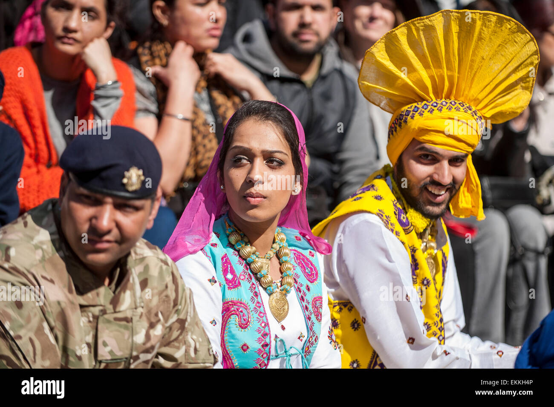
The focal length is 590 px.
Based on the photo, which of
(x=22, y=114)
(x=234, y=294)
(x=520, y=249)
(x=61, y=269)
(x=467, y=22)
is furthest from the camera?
(x=520, y=249)

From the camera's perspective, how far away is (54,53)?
3.61 meters

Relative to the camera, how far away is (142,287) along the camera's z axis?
206 centimetres

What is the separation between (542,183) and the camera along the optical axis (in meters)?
5.19

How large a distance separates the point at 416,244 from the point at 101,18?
7.89ft

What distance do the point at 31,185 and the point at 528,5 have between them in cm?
476

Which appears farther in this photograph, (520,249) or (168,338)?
(520,249)

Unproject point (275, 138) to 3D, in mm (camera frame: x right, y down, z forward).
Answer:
(-6, -277, 2520)

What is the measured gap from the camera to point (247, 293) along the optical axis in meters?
2.47

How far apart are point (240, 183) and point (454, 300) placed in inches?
60.5

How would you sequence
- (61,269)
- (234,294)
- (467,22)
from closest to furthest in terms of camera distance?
(61,269) → (234,294) → (467,22)

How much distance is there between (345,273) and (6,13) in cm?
325

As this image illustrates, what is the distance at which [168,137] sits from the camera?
3.75 m

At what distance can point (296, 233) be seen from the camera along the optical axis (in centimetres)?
281

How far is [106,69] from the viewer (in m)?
3.62

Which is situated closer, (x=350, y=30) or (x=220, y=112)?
(x=220, y=112)

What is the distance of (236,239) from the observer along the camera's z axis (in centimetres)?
254

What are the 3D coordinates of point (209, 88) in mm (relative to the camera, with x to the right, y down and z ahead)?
(-470, -802, 4156)

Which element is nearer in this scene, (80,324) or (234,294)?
(80,324)

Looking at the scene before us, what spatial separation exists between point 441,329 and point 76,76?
2.66 m

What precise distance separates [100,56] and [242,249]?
1.82m

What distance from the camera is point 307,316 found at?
258 centimetres

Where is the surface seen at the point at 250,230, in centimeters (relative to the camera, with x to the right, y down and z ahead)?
(-11, 12, 258)
